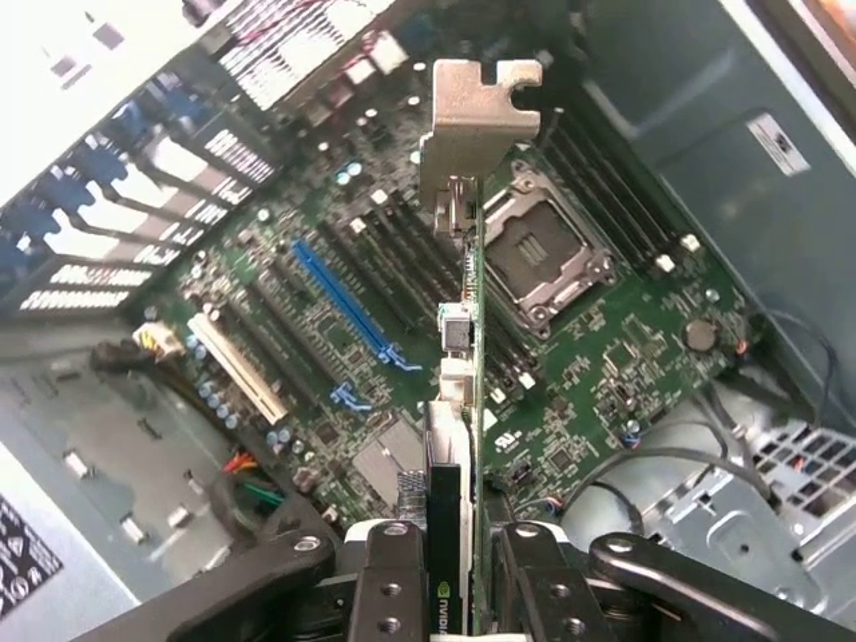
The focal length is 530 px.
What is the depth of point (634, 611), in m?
0.09
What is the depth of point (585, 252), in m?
0.34
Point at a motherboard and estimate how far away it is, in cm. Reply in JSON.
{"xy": [301, 313], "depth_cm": 34.9}
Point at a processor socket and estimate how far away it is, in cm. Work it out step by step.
Position in the image: (545, 254)
Endpoints: (494, 199), (575, 298)
Size in the image = √((575 - 494)² + (298 - 199)²) = 128 px
True size ≈ 8.3 cm
Depth = focal length × true size / size in the image = 530 × 8.3 / 128 = 34.4 cm
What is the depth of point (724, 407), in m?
0.37
